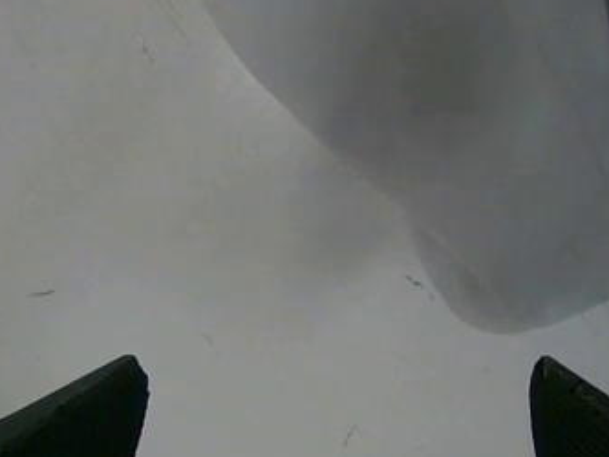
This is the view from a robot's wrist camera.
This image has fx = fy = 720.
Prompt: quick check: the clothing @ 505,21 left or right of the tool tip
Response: Right.

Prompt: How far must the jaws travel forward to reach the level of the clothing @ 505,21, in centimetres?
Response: About 7.2 centimetres.

